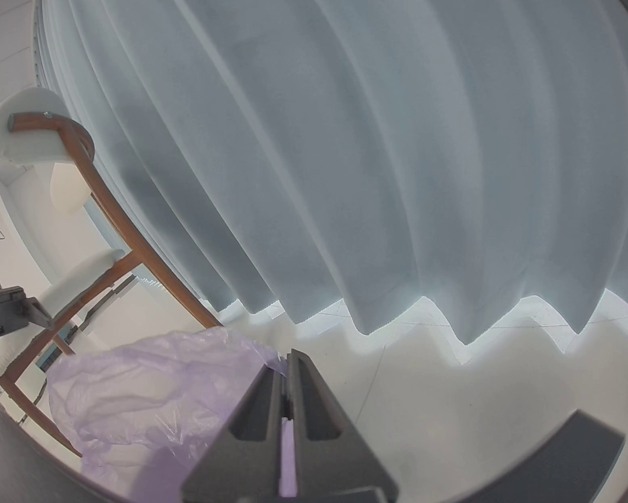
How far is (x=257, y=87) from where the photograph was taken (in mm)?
204

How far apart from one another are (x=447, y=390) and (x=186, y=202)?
70.3 cm

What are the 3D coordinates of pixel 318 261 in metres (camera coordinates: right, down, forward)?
(0.011, 0.023, 0.478)

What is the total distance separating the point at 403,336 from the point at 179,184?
646 mm

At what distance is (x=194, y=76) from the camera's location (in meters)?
0.27

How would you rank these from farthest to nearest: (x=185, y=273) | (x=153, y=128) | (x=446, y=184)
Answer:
(x=185, y=273) > (x=153, y=128) > (x=446, y=184)

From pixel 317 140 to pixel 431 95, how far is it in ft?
0.47

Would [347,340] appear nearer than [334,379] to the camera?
No

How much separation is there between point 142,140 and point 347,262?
56.4 cm

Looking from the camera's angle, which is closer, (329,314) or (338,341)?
(338,341)

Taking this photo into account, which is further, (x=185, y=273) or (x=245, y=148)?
(x=185, y=273)

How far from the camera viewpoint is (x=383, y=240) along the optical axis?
0.34 m

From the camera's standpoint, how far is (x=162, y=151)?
415 millimetres

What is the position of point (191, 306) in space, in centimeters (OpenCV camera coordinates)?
(-24.5, 11.0, 37.0)

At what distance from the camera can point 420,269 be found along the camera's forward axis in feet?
1.22

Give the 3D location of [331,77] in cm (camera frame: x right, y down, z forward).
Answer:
(2.7, -21.8, 22.0)

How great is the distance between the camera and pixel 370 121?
254 millimetres

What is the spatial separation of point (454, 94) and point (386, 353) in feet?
1.41

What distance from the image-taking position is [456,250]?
0.24m

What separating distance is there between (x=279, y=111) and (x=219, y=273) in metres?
0.50

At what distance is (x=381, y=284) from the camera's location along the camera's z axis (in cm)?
37.1

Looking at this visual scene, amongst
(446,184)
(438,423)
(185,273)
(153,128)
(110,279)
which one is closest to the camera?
(446,184)

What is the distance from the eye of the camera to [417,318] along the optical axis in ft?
1.42
